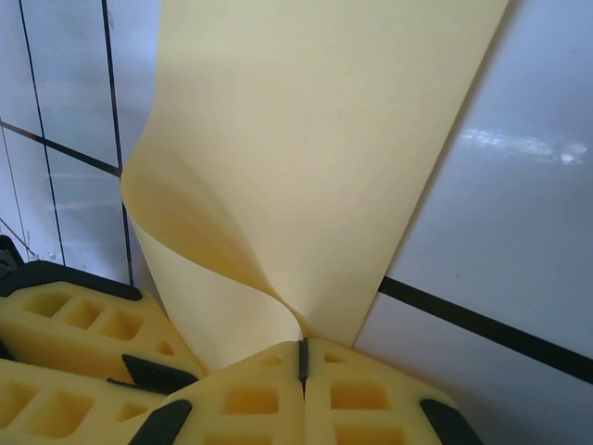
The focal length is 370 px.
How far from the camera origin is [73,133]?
177 millimetres

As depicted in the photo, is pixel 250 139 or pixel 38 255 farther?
pixel 38 255

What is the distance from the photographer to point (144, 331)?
107 mm

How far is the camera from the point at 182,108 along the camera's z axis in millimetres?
111

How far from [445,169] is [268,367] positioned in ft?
0.170

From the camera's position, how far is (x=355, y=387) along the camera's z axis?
2.77 inches

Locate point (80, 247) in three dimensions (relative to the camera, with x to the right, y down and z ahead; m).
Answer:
(-0.124, 0.012, 0.209)

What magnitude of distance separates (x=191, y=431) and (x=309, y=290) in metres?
0.044

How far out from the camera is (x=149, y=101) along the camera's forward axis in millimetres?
123

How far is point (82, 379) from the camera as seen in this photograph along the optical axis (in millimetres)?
88

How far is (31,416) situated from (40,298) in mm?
42

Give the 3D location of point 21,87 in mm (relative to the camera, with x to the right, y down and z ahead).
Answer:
(-165, -83, 218)

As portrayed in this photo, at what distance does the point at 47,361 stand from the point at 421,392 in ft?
0.333

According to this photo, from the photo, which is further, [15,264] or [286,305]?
[15,264]

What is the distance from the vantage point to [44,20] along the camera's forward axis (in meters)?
0.171

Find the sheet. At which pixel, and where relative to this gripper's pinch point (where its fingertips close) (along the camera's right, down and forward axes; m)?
(306, 139), offset (0.000, -0.054, -0.011)

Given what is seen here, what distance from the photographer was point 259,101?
0.292ft

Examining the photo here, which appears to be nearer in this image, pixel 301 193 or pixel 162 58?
pixel 301 193
